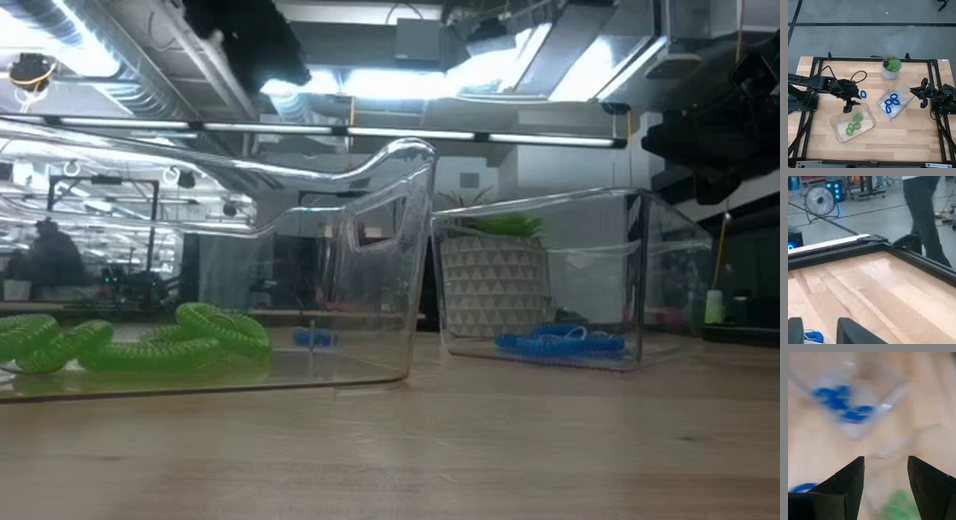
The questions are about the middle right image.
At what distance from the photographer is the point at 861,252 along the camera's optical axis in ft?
2.838

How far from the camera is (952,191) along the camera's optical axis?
4.179 m

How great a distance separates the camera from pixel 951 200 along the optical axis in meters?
4.192

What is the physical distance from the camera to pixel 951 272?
26.38 inches

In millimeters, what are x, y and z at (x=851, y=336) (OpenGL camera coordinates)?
(-6, -21, -89)

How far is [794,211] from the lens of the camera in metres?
4.115

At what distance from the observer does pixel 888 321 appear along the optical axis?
511 mm

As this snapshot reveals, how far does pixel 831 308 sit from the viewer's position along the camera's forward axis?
562mm

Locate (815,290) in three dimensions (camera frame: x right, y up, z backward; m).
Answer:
(-0.115, -0.063, -0.643)

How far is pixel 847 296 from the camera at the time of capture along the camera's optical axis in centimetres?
60.7

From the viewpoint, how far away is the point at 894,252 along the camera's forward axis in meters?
0.843
